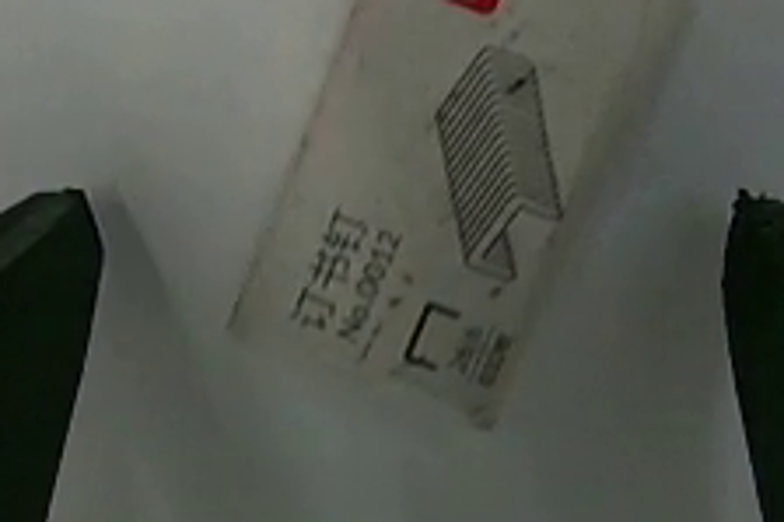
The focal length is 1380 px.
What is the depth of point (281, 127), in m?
0.152
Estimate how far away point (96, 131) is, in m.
0.152
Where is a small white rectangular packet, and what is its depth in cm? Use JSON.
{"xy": [467, 134], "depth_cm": 13.8}
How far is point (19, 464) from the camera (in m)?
0.128
